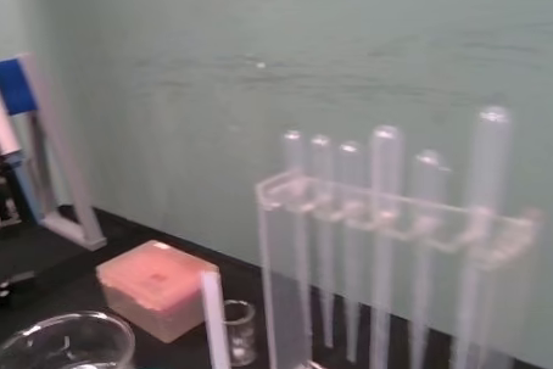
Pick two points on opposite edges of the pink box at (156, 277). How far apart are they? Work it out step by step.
Actual size ≈ 9.6 cm
Opposite edges: (136, 324), (170, 247)
Size in pixels = √((170 - 136)² + (324 - 247)²) = 84 px
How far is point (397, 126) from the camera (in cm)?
66.7
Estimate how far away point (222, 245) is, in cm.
110.1
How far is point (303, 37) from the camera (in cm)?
71.8
